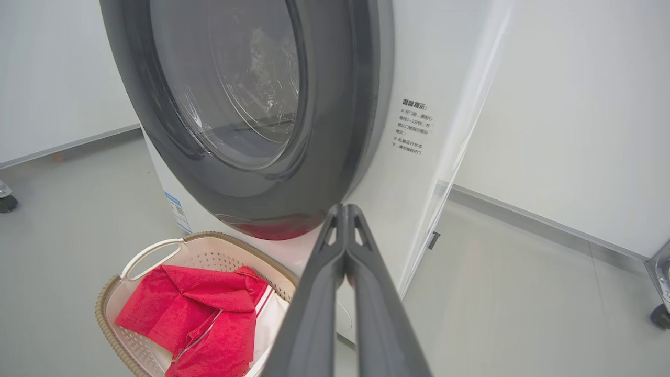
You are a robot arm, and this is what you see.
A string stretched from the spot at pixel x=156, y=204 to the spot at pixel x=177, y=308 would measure 51.5 centimetres.
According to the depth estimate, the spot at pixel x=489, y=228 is 85.6 centimetres from the camera.
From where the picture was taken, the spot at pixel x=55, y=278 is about 55.4 centimetres away.
